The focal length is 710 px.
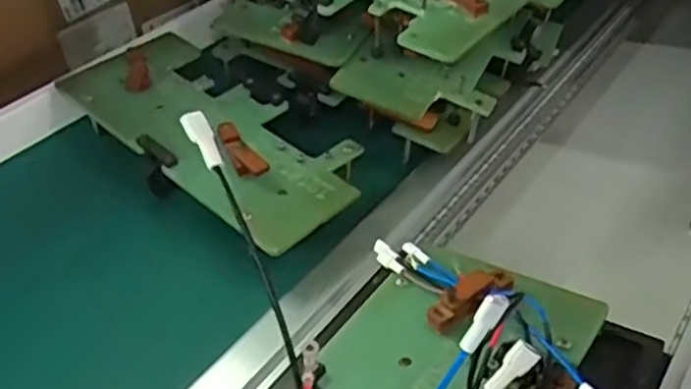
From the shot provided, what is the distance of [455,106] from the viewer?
60.7 centimetres

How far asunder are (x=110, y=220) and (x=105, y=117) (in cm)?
13.4

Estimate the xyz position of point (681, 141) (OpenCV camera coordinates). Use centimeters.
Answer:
(50.0, -7.8, 106.4)

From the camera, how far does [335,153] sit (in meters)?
0.58

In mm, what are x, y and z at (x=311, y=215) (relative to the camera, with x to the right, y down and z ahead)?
(-25, 16, 529)

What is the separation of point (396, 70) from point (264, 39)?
125 millimetres

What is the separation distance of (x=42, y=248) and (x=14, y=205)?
49mm

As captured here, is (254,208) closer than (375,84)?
Yes

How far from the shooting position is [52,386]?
2.278ft

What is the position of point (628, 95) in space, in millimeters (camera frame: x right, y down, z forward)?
(426, -148, 1076)

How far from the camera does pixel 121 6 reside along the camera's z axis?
1.00 metres

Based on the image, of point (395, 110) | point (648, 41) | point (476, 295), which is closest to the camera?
point (476, 295)

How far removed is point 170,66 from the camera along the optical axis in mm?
669

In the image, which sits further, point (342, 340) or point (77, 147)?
point (77, 147)

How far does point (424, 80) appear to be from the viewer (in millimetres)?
611

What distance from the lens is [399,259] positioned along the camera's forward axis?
19.01 inches

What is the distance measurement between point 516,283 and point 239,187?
8.71 inches

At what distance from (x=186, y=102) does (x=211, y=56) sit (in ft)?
0.30

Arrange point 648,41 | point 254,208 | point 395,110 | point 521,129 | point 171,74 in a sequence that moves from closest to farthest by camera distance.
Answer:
point 254,208 → point 395,110 → point 171,74 → point 521,129 → point 648,41

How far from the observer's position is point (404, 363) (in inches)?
16.32

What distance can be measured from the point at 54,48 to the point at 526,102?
1.998 ft

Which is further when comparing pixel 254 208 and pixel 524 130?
pixel 524 130

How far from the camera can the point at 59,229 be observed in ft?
2.27
